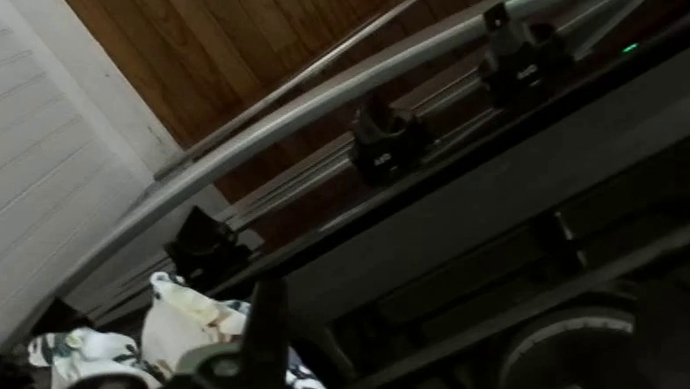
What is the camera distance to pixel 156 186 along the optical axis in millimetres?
1133

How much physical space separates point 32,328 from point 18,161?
599 mm

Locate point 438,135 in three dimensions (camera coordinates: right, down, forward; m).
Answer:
(0.061, -0.038, 0.425)

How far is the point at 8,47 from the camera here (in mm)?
1116

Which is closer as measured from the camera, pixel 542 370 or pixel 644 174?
pixel 644 174

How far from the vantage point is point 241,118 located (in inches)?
50.63

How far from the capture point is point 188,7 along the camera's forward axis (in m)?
1.275

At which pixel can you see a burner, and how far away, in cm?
[561, 365], 39.0 cm

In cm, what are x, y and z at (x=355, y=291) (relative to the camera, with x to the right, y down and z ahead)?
(0.6, 5.3, 34.6)

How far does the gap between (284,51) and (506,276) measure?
990 mm

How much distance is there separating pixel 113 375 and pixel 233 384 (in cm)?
2.0

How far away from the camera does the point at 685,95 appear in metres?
0.281

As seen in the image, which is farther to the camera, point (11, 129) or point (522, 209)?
point (11, 129)

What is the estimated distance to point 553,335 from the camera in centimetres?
39.1

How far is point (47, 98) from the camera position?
1136 millimetres

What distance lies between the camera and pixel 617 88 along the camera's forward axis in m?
0.293

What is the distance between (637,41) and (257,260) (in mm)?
249

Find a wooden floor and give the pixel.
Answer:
(266,13)
